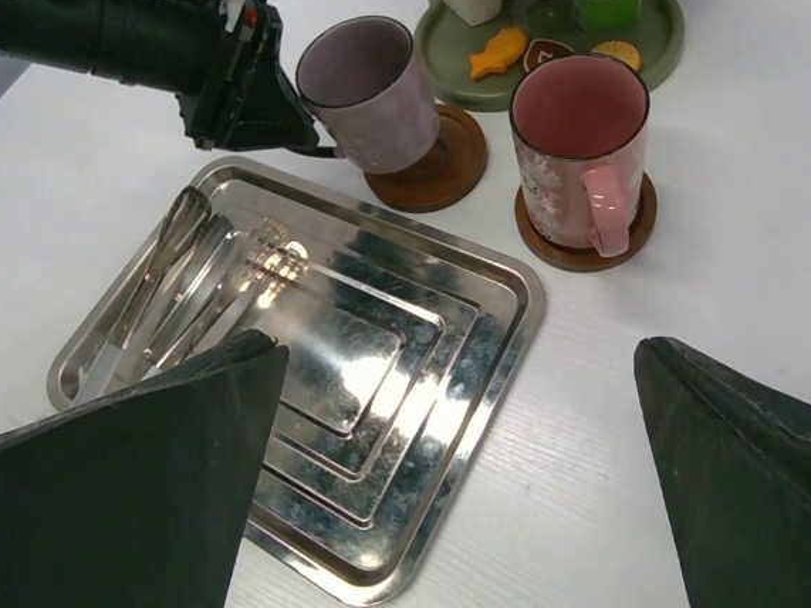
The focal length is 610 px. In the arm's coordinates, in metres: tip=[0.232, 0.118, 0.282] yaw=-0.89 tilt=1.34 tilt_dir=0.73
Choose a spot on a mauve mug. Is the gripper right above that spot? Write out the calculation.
Mauve mug: at (361, 81)
Spot straight below the gripper: (547, 482)
Error right in the image ≈ -0.113 m
Error up in the image ≈ 0.267 m
Image right, in the arm's axes = (cos(yaw), sin(yaw)) = (cos(-0.89), sin(-0.89)) = (0.629, -0.777)
Image up, in the arm's axes = (-sin(yaw), cos(yaw)) = (0.777, 0.629)
Move = error right * image right + error up * image up = -0.113 * (0.629, -0.777) + 0.267 * (0.777, 0.629) = (0.136, 0.256) m
New position = tip + move = (0.232, 0.118) + (0.136, 0.256) = (0.368, 0.374) m
Distance to move = sqrt(0.136^2 + 0.256^2) = 0.290 m
Lined up (within 0.02 m)? 0.290 >= 0.02, so no
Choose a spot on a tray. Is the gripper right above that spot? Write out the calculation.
Tray: at (404, 310)
Spot straight below the gripper: (547, 482)
Error right in the image ≈ -0.103 m
Error up in the image ≈ 0.127 m
Image right, in the arm's axes = (cos(yaw), sin(yaw)) = (cos(-0.89), sin(-0.89)) = (0.629, -0.777)
Image up, in the arm's axes = (-sin(yaw), cos(yaw)) = (0.777, 0.629)
Move = error right * image right + error up * image up = -0.103 * (0.629, -0.777) + 0.127 * (0.777, 0.629) = (0.034, 0.160) m
New position = tip + move = (0.232, 0.118) + (0.034, 0.160) = (0.266, 0.278) m
Distance to move = sqrt(0.034^2 + 0.160^2) = 0.164 m
Lined up (within 0.02 m)? 0.164 >= 0.02, so no
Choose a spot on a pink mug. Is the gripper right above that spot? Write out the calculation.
Pink mug: at (580, 100)
Spot straight below the gripper: (547, 482)
Error right in the image ≈ 0.041 m
Error up in the image ≈ 0.224 m
Image right, in the arm's axes = (cos(yaw), sin(yaw)) = (cos(-0.89), sin(-0.89)) = (0.629, -0.777)
Image up, in the arm's axes = (-sin(yaw), cos(yaw)) = (0.777, 0.629)
Move = error right * image right + error up * image up = 0.041 * (0.629, -0.777) + 0.224 * (0.777, 0.629) = (0.200, 0.109) m
New position = tip + move = (0.232, 0.118) + (0.200, 0.109) = (0.432, 0.227) m
Distance to move = sqrt(0.200^2 + 0.109^2) = 0.228 m
Lined up (within 0.02 m)? 0.228 >= 0.02, so no
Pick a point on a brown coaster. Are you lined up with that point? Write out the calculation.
Brown coaster: at (421, 189)
Spot straight below the gripper: (547, 482)
Error right in the image ≈ -0.092 m
Error up in the image ≈ 0.233 m
Image right, in the arm's axes = (cos(yaw), sin(yaw)) = (cos(-0.89), sin(-0.89)) = (0.629, -0.777)
Image up, in the arm's axes = (-sin(yaw), cos(yaw)) = (0.777, 0.629)
Move = error right * image right + error up * image up = -0.092 * (0.629, -0.777) + 0.233 * (0.777, 0.629) = (0.123, 0.218) m
New position = tip + move = (0.232, 0.118) + (0.123, 0.218) = (0.355, 0.336) m
Distance to move = sqrt(0.123^2 + 0.218^2) = 0.250 m
Lined up (within 0.02 m)? 0.250 >= 0.02, so no
